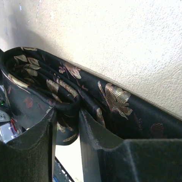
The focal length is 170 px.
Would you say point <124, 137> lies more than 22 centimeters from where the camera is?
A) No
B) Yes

A

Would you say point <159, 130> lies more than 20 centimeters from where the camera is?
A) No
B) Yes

A

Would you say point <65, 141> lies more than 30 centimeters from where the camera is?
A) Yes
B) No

B

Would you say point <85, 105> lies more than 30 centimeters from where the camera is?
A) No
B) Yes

A

